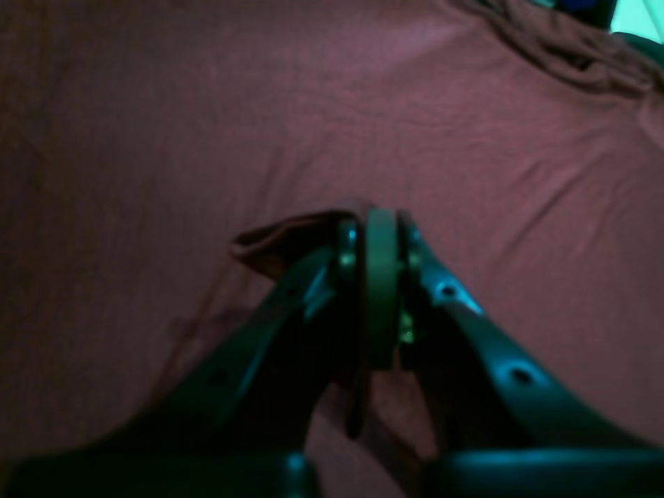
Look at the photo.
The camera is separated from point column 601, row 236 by 28.9 cm.
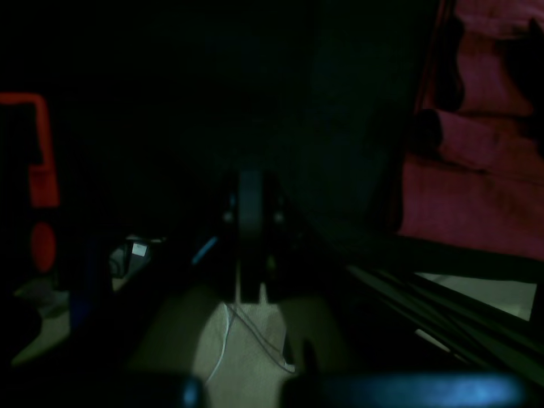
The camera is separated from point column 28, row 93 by 14.6 cm.
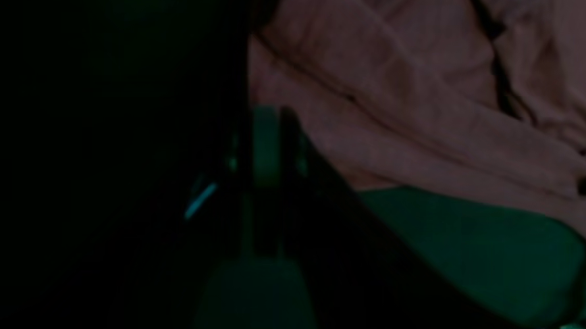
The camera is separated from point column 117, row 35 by 10.1 cm.
